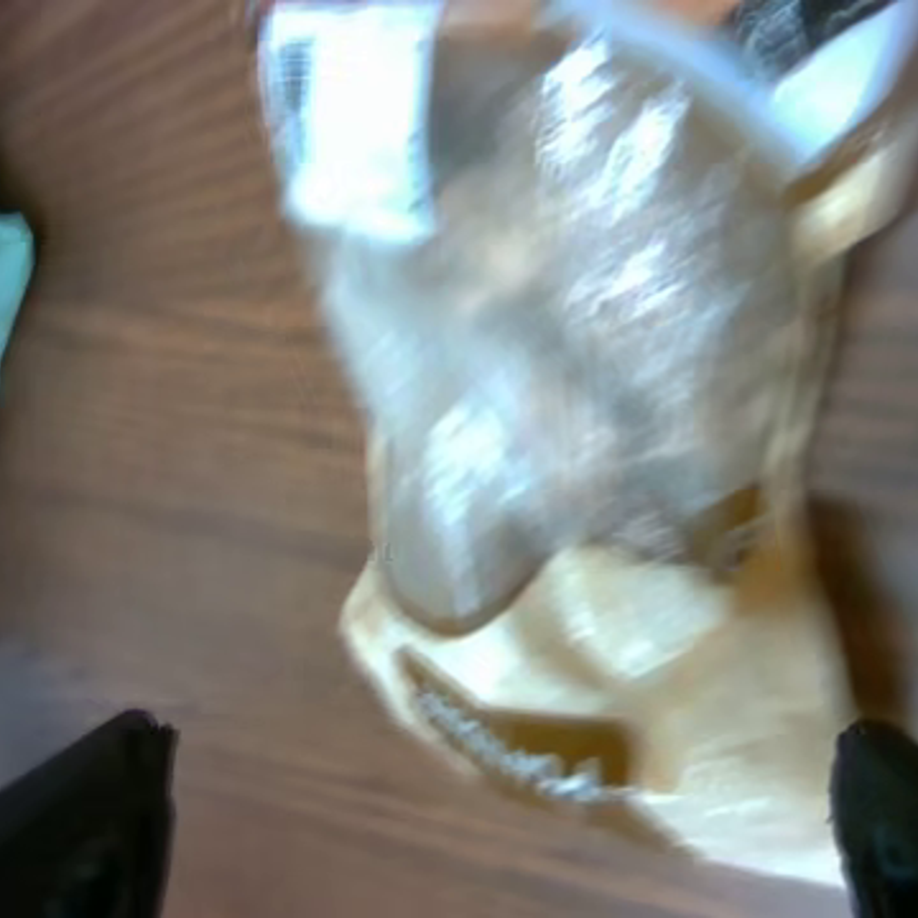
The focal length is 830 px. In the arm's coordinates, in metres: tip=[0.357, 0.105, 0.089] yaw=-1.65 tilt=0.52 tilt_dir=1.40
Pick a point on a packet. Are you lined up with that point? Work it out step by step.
Packet: at (572, 577)
Going straight down, the gripper lands at: (718, 521)
Error right in the image ~ -0.028 m
Error up in the image ~ -0.017 m
Image right, in the arm's axes = (cos(yaw), sin(yaw)) = (cos(-1.65), sin(-1.65)) = (-0.079, -0.997)
Image up, in the arm's axes = (-sin(yaw), cos(yaw)) = (0.997, -0.079)
Move = error right * image right + error up * image up = -0.028 * (-0.079, -0.997) + (-0.017) * (0.997, -0.079) = (-0.015, 0.029) m
Goal = tip + move = (0.357, 0.105) + (-0.015, 0.029) = (0.342, 0.134) m
Length of the move = sqrt((-0.015)**2 + 0.029**2) = 0.033 m
Lined up (within 0.02 m)? 0.033 >= 0.02, so no
